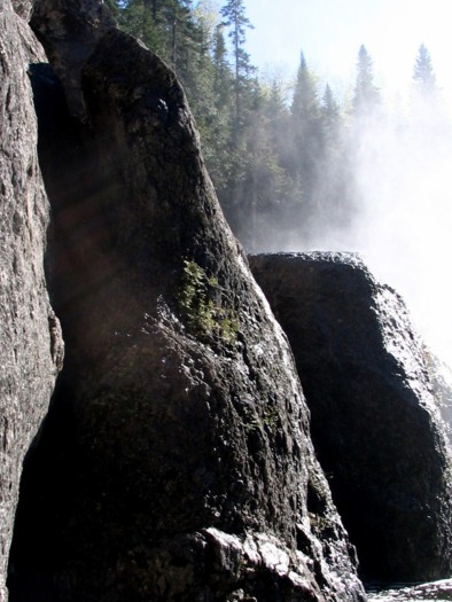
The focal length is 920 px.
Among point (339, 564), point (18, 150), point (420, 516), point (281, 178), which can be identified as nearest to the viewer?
point (18, 150)

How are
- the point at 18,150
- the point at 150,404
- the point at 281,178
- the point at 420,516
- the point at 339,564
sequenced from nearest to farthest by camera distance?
1. the point at 18,150
2. the point at 150,404
3. the point at 339,564
4. the point at 420,516
5. the point at 281,178

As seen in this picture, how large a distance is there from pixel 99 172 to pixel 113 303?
4.28 feet

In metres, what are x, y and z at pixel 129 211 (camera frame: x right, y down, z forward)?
(-0.77, -0.71, 7.30)

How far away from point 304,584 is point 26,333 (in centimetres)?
299

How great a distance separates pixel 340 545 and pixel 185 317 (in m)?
2.51

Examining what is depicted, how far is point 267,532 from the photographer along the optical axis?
6.42 m

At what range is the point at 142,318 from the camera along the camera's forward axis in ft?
21.9

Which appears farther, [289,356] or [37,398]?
[289,356]

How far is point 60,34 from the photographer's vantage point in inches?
344

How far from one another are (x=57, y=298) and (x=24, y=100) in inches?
86.5

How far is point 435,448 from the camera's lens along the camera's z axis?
10022mm

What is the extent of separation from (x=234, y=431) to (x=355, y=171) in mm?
59807

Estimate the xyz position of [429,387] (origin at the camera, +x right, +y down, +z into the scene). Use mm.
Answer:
(2373, 1003, 10714)

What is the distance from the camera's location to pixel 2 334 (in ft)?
13.9

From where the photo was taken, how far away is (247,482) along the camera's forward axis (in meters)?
6.37

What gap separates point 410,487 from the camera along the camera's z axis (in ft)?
31.9

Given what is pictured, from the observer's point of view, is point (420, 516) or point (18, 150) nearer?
point (18, 150)

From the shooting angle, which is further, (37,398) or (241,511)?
(241,511)

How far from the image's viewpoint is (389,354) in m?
10.3

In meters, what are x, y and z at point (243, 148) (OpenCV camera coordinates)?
(1.12, -9.62, 58.11)

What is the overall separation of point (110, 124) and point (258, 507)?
3.36 metres

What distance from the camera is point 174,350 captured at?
648cm
